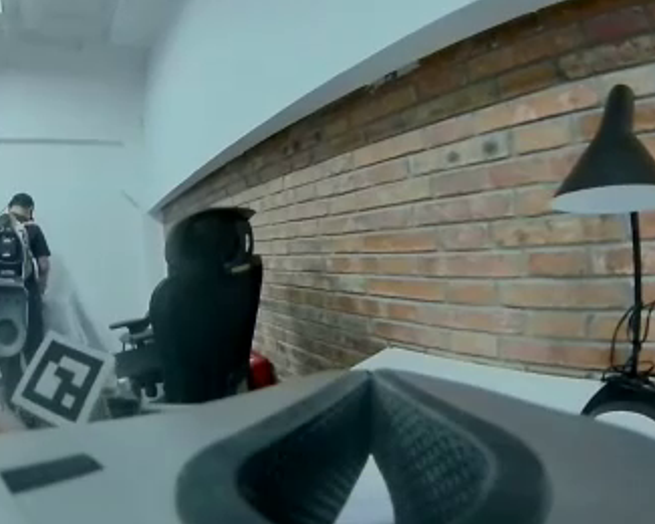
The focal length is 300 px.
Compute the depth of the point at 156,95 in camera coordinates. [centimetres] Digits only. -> 227.9
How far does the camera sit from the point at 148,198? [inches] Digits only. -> 107.8
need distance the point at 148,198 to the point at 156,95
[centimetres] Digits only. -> 96.5
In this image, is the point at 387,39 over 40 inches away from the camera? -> no
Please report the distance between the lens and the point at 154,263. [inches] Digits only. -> 118.5
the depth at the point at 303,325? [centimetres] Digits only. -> 112.0
